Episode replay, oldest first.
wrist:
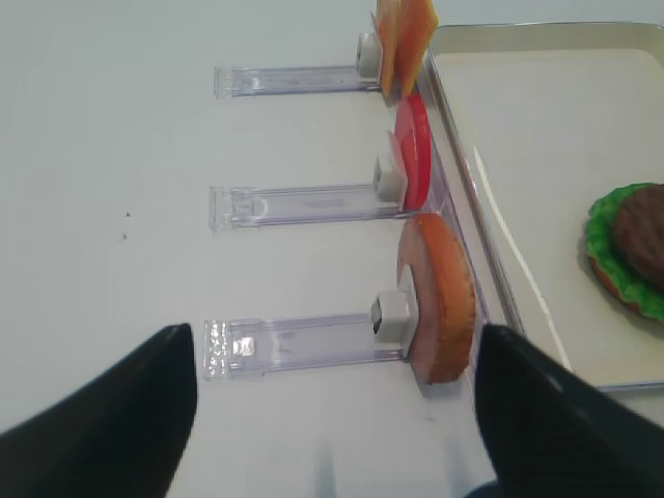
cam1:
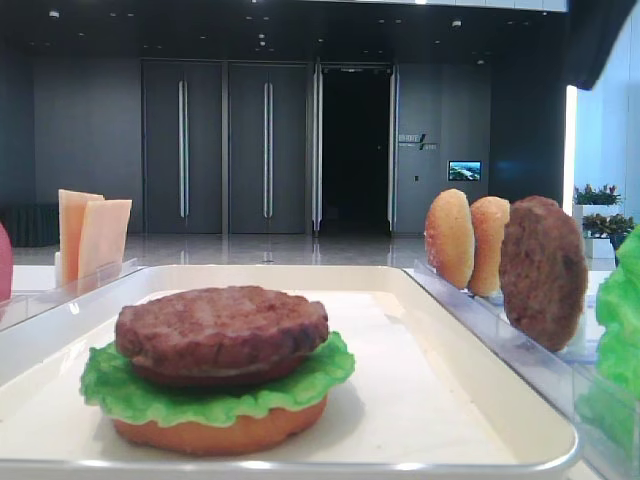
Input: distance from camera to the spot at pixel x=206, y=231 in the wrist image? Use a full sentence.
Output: The camera sees the spot at pixel x=206, y=231 in the wrist image at a depth of 38.8 cm.
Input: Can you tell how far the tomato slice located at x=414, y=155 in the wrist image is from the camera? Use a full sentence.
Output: Looking through the camera, the tomato slice located at x=414, y=155 in the wrist image is about 34.7 cm away.
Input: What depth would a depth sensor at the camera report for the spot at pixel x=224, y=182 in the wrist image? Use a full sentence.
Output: The spot at pixel x=224, y=182 in the wrist image is at a depth of 41.6 cm.
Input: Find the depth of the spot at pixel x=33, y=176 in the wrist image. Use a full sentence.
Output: The camera's distance to the spot at pixel x=33, y=176 in the wrist image comes out to 42.4 cm.
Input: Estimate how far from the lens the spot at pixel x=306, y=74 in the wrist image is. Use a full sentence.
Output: Along the camera's viewing axis, the spot at pixel x=306, y=74 in the wrist image is 49.5 cm out.
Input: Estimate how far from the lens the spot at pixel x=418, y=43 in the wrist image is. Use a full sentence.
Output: The z-distance from the camera to the spot at pixel x=418, y=43 in the wrist image is 39.8 cm.
